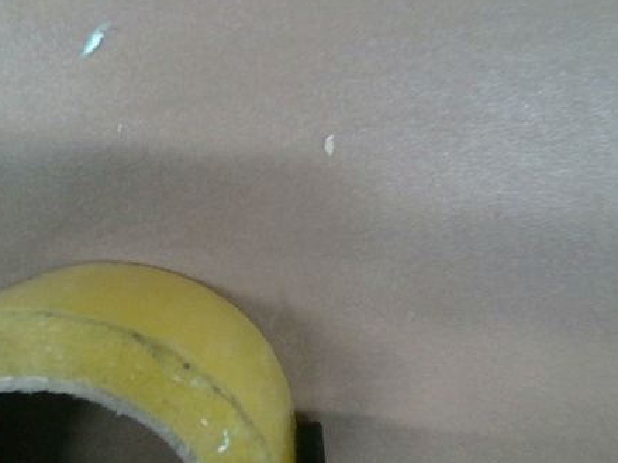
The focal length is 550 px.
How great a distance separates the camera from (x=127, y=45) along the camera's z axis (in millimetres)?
138

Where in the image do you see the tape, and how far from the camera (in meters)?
(128,366), 0.101 meters

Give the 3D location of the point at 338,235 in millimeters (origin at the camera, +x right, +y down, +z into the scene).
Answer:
(8, 1, 144)

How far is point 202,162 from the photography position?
142mm

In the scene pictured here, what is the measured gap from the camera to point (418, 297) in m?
0.147

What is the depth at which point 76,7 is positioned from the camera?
0.448 ft

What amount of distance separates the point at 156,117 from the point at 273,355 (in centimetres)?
7.0

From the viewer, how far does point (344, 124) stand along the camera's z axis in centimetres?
14.1

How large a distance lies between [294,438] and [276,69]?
0.096 metres

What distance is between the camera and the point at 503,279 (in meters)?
0.146

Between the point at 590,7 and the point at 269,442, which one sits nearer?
the point at 269,442

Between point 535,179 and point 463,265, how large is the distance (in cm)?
2.9

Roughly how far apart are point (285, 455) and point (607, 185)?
107mm

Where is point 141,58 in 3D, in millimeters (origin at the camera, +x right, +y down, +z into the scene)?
(-42, -44, 138)

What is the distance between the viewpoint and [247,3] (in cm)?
13.6

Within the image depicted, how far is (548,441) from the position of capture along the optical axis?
15.2 centimetres

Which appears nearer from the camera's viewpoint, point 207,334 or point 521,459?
point 207,334
